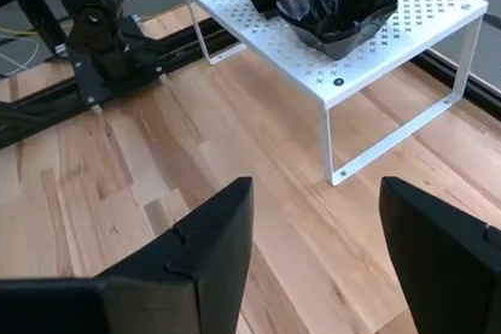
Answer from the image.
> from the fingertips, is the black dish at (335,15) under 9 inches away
nope
